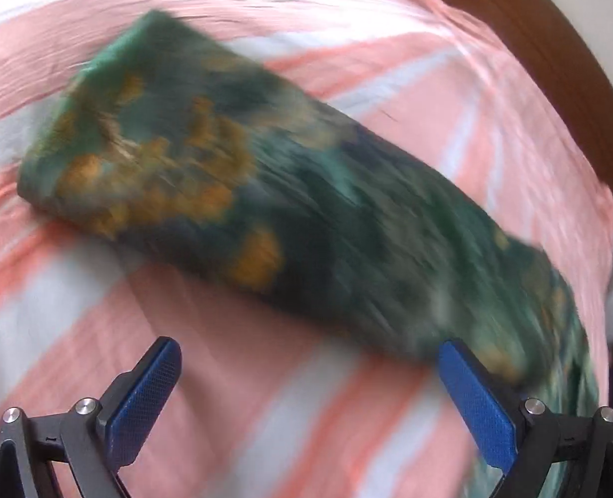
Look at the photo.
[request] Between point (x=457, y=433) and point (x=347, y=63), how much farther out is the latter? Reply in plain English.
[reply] Point (x=347, y=63) is farther by 3.3 in.
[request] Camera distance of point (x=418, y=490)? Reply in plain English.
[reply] 5.3 in, roughly.
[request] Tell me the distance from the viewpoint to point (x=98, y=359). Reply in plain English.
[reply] 3.3 in.
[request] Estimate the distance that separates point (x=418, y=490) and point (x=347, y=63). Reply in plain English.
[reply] About 13.4 in.
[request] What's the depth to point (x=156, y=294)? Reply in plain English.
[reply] The depth is 4.2 in.
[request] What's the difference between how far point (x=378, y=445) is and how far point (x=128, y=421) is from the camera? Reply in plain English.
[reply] 2.9 in farther.
